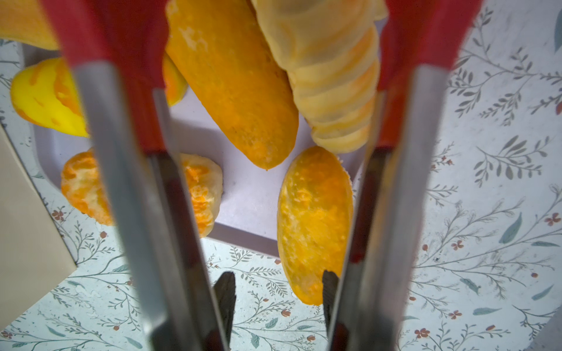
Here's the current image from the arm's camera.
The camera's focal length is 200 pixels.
which is nearer, the spot at (334, 150) or the long orange loaf at pixel (231, 79)
Options: the long orange loaf at pixel (231, 79) | the spot at (334, 150)
Answer: the long orange loaf at pixel (231, 79)
If you measured from the camera, would the pale ridged pastry at pixel (334, 76) or the oval loaf at pixel (313, 218) be closer?
Options: the pale ridged pastry | the oval loaf
Answer: the pale ridged pastry
Tell me the distance from the viewpoint to the spot at (103, 333).
Options: 11 inches | 31 inches | 54 inches | 18 inches
Answer: 11 inches
how far is the pale ridged pastry at pixel (334, 76) from the spot at (330, 214) in real life
Options: 2 inches | 3 inches | 1 inch
Answer: 3 inches
What depth does the camera see the spot at (330, 214) at?
Options: 9 inches | 5 inches | 15 inches | 25 inches
Answer: 5 inches
i need the depth for the spot at (407, 282)
Options: 1 inch | 2 inches | 3 inches
Answer: 2 inches
